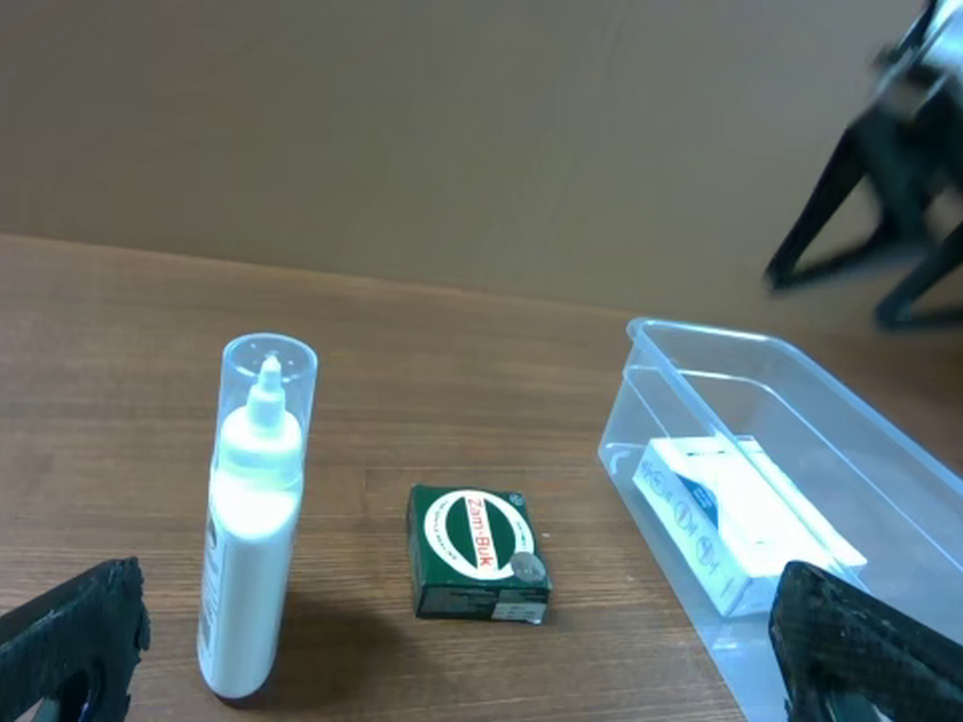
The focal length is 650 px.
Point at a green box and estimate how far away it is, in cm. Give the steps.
Pixel: (482, 580)
Endpoints: (410, 551), (540, 557)
Span in pixels = √((540 - 410)² + (557 - 551)²) = 130 px
True span ≈ 6.3 cm
Depth = focal length × true span / span in pixels = 650 × 6.3 / 130 = 31.5 cm
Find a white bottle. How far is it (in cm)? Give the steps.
Pixel: (257, 458)
Endpoints: (210, 512), (296, 521)
Span in pixels = √((296 - 210)² + (521 - 512)²) = 86 px
True span ≈ 2.7 cm
Depth = focal length × true span / span in pixels = 650 × 2.7 / 86 = 20.4 cm
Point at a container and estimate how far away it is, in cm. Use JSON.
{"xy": [723, 384], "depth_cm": 44.9}
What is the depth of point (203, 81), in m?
0.497
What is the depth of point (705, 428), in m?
0.326
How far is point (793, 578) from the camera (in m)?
0.090
